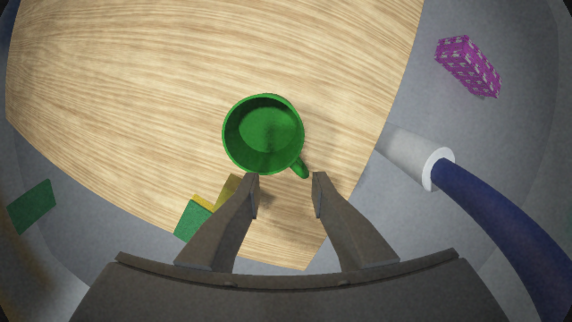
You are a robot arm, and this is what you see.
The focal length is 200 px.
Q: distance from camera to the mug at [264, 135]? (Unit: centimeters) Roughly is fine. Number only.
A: 28
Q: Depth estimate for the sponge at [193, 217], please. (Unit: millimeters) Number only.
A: 301
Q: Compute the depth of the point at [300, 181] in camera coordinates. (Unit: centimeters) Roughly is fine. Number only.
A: 31
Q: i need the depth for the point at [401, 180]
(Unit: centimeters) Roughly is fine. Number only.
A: 132
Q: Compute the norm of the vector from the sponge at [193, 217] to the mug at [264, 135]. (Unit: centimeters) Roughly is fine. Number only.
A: 18
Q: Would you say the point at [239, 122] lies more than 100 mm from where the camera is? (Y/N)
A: Y.
